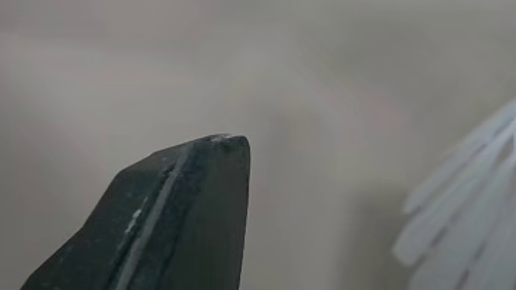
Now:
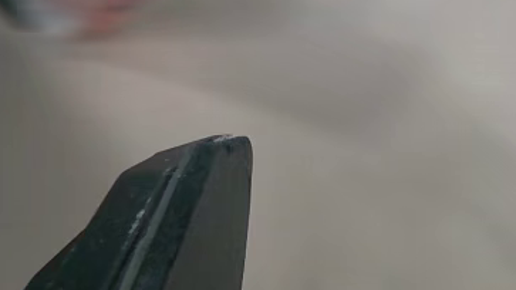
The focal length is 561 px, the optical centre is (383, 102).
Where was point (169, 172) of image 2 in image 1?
on the gripper
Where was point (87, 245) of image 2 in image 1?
on the gripper
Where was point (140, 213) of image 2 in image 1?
on the gripper
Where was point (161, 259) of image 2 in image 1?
on the gripper
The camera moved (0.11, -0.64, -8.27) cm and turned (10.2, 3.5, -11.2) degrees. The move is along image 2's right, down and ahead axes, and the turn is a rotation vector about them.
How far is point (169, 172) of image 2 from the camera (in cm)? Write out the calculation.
Same point in image 1: it moves with the camera, so can't triangulate
Depth ≈ 7.4 cm
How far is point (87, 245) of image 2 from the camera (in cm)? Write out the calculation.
Same point in image 1: it moves with the camera, so can't triangulate
Depth ≈ 6.2 cm
